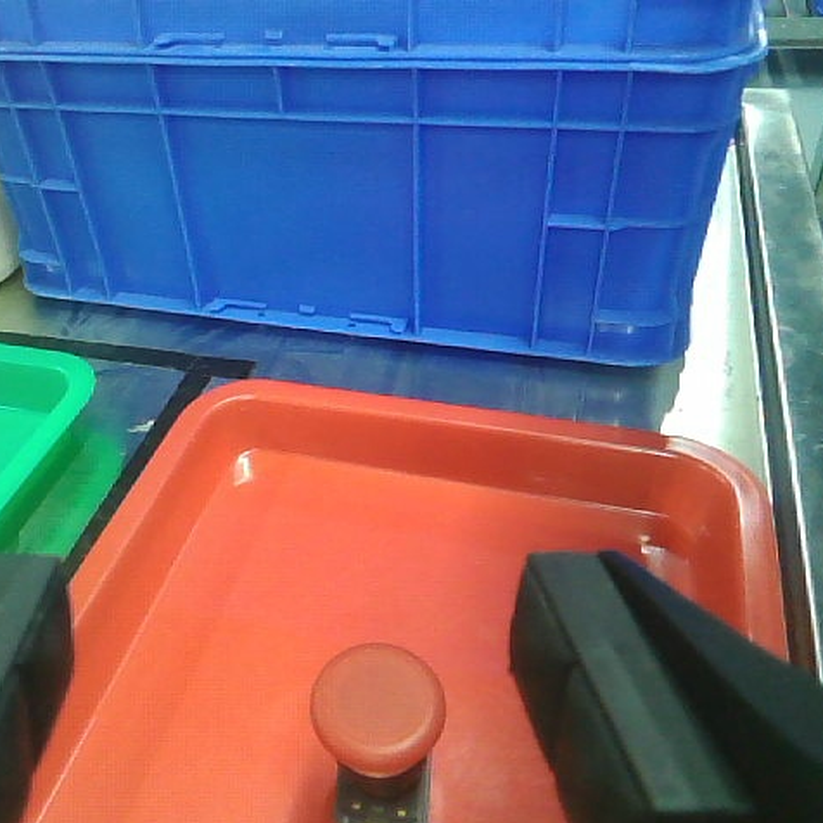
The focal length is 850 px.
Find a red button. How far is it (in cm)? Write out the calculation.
Position in the image: (377, 699)
Edges: (318, 676), (435, 741)
Size in the image = sqrt((435 - 318)**2 + (741 - 676)**2) = 134 px
Actual size ~ 3.7 cm
Distance from the camera = focal length * actual size / size in the image = 850 * 3.7 / 134 = 23.5 cm
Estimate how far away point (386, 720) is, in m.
0.237
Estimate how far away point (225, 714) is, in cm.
32.4
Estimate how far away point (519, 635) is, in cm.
10.8
